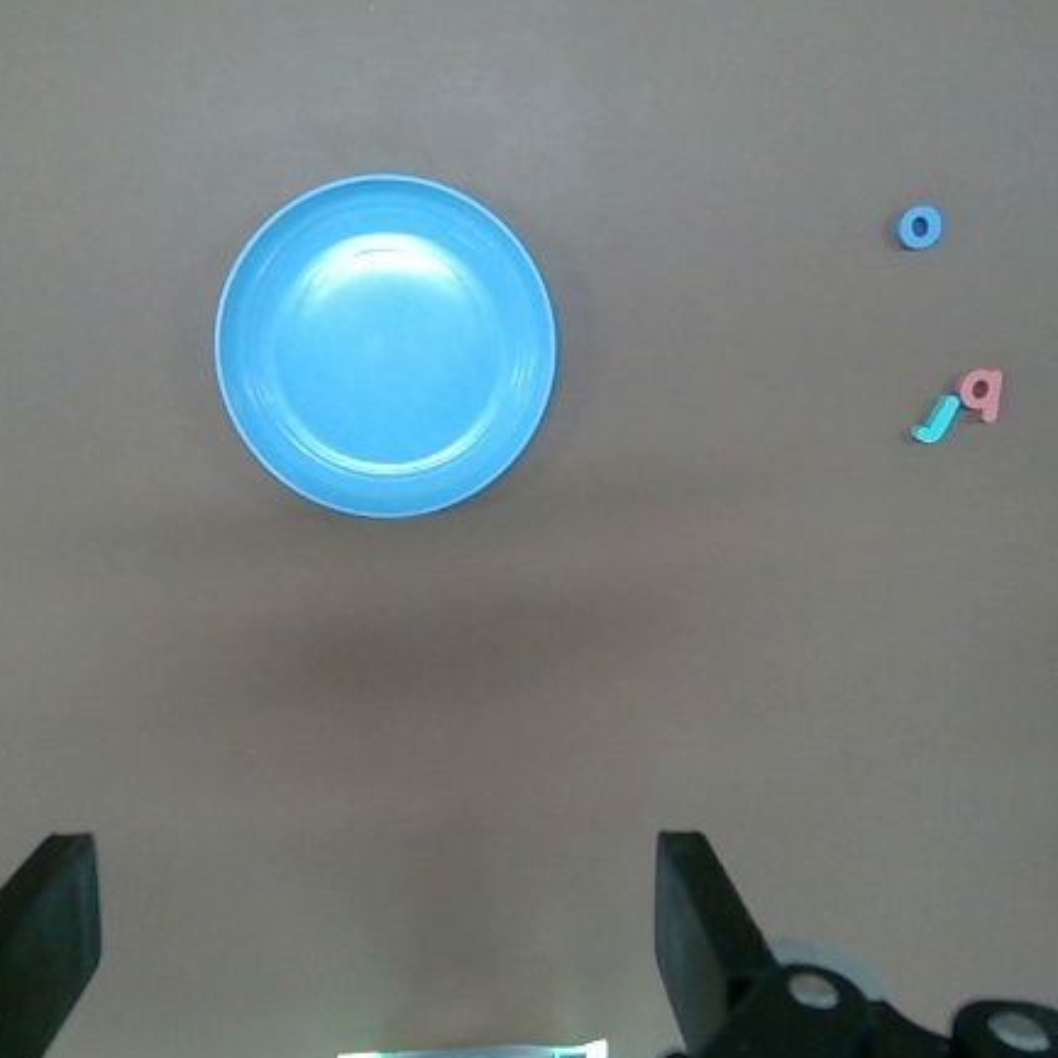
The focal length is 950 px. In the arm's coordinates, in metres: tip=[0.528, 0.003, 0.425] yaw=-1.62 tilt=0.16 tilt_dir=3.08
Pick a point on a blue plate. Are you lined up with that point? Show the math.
Blue plate: at (387, 348)
Where the gripper would land: (422, 426)
Error right in the image ~ -0.020 m
Error up in the image ~ 0.048 m
Image right, in the arm's axes = (cos(yaw), sin(yaw)) = (cos(-1.62), sin(-1.62)) = (-0.049, -0.999)
Image up, in the arm's axes = (-sin(yaw), cos(yaw)) = (0.999, -0.049)
Move = error right * image right + error up * image up = -0.020 * (-0.049, -0.999) + 0.048 * (0.999, -0.049) = (0.049, 0.018) m
Goal = tip + move = (0.528, 0.003) + (0.049, 0.018) = (0.577, 0.021) m
Length of the move = sqrt(0.049**2 + 0.018**2) = 0.052 m
Lined up (within 0.02 m)? 0.052 >= 0.02, so no
